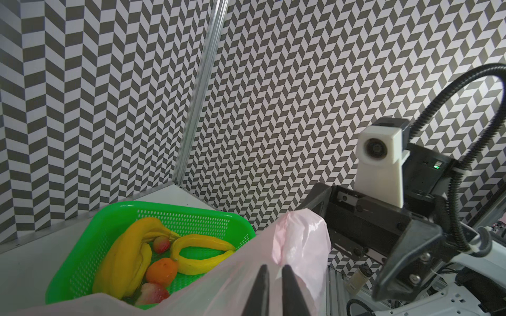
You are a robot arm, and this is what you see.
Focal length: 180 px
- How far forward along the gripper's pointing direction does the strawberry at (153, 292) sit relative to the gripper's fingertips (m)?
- Something like 0.154 metres.
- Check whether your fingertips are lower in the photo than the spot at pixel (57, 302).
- No.
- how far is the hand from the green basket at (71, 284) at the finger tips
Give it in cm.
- It measures 39.6 centimetres.
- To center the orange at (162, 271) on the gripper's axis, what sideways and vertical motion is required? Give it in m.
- Move 0.243 metres left and 0.271 metres down.
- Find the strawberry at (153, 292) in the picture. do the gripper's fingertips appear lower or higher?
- The gripper's fingertips are higher in the picture.
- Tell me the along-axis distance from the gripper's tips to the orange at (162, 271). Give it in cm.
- About 20.0 centimetres along the axis.
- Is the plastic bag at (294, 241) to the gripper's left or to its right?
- From what I can see, right.
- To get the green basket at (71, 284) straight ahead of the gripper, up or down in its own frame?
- Move down.
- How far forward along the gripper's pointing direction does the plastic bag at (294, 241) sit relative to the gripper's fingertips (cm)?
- It's 1.3 centimetres.
